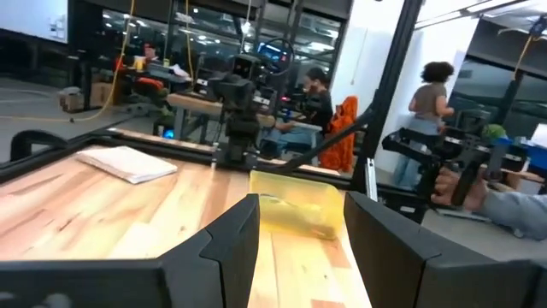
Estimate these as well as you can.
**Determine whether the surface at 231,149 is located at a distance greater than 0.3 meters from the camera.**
Yes.

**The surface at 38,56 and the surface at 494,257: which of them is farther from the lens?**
That's the surface at 38,56.

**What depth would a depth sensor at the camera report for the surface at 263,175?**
Looks like 0.58 meters.

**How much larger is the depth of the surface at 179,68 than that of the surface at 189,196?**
Just about 3.40 meters.

